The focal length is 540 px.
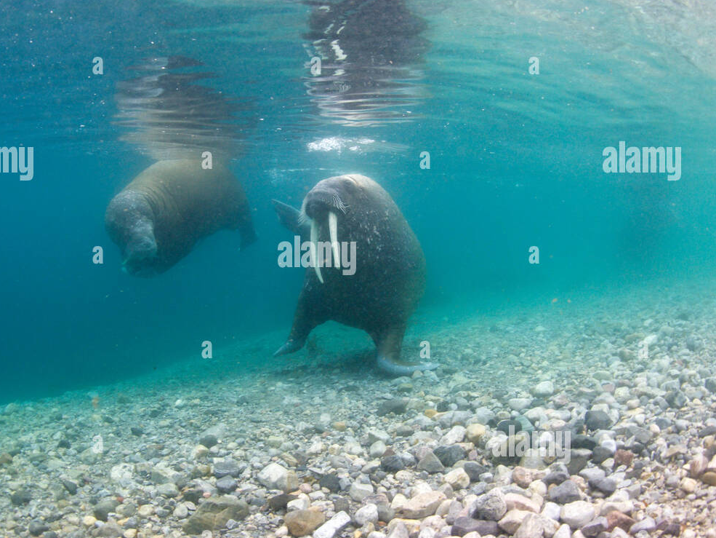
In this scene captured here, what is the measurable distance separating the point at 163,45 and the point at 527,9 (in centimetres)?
684

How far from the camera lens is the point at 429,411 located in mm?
5280

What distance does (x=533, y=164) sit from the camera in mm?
34059

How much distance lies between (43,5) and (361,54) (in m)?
6.04

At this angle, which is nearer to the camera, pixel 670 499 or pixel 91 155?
pixel 670 499

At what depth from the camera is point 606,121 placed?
22.1 metres

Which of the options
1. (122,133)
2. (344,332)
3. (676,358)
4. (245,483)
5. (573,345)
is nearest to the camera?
(245,483)

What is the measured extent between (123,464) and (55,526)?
47.8 inches

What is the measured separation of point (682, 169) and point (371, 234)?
3856cm

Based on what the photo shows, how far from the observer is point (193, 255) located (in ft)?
120

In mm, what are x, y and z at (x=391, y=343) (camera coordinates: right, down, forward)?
(445, 1024, 7307)

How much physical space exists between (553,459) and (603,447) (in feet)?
1.08

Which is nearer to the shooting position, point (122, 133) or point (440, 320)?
point (440, 320)

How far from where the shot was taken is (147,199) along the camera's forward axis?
29.0ft

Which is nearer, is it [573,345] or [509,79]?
[573,345]

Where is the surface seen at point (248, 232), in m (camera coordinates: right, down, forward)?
(-2.91, -0.96, 14.11)

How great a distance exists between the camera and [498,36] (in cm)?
1162

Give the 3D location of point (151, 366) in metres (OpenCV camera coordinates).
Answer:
(-6.62, 3.12, 16.58)

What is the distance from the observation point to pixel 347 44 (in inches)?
433

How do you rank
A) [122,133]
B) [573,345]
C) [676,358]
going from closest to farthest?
[676,358]
[573,345]
[122,133]

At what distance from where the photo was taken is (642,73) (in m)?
15.5

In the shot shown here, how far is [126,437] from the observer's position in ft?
18.2

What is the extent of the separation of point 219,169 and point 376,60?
4.36m
